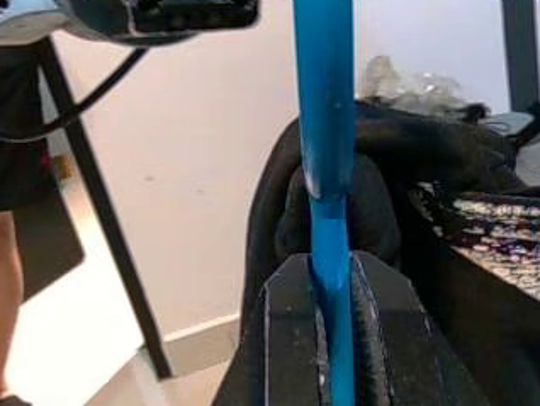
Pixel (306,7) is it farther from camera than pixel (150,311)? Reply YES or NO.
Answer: NO.
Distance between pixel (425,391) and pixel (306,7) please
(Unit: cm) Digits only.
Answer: 4.5
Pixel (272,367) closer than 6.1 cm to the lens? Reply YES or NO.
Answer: NO.
